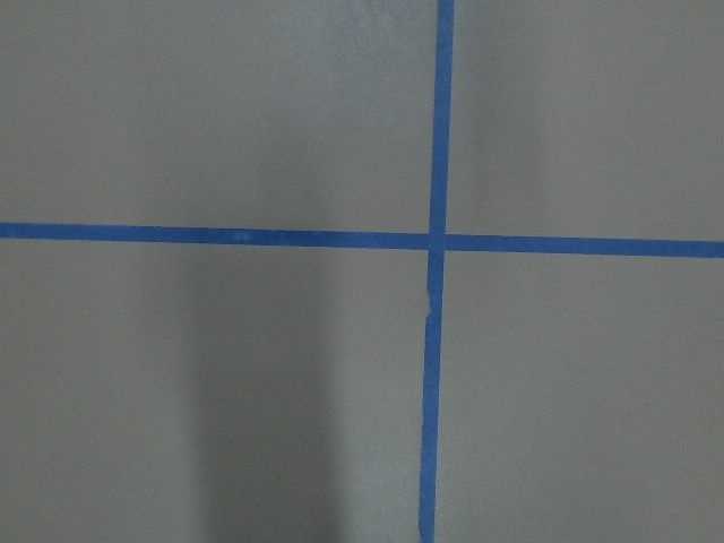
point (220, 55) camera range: 0.325 m.
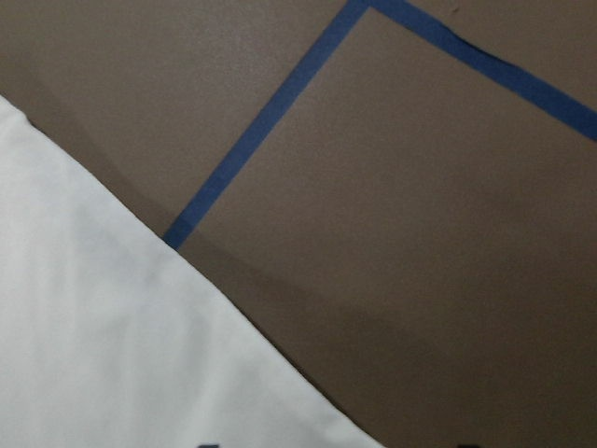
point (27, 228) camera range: 0.219 m.
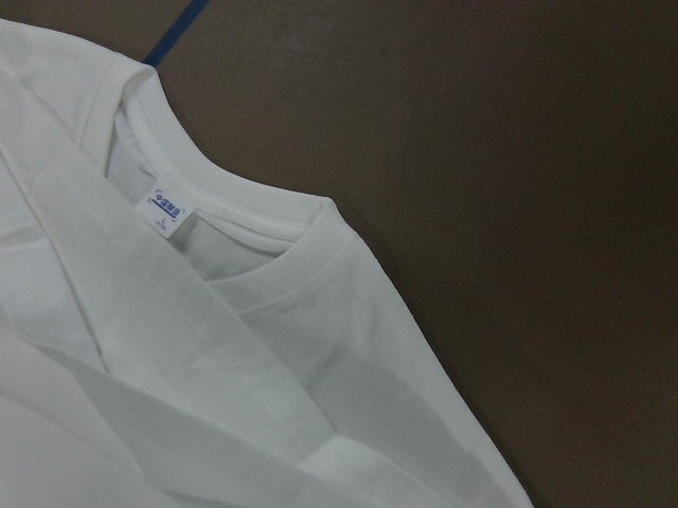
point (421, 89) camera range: 0.267 m.
